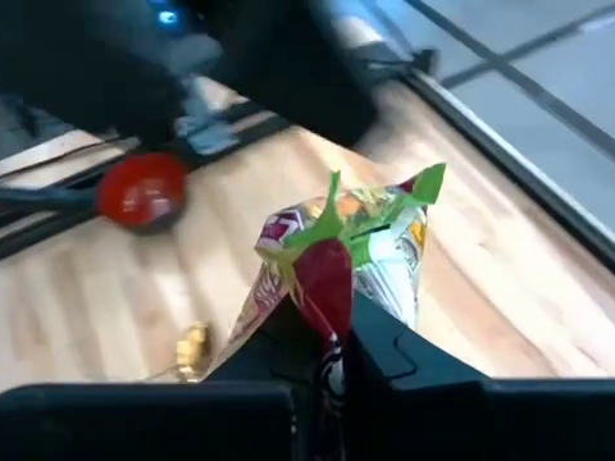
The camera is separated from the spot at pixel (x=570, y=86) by 184.7 cm.
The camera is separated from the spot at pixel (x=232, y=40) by 12.0 cm.
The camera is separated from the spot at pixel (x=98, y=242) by 53.6 cm.
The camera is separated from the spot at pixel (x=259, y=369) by 6.2 cm.
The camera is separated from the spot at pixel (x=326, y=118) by 10.5 cm.
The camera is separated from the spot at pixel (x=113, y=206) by 49.0 cm.
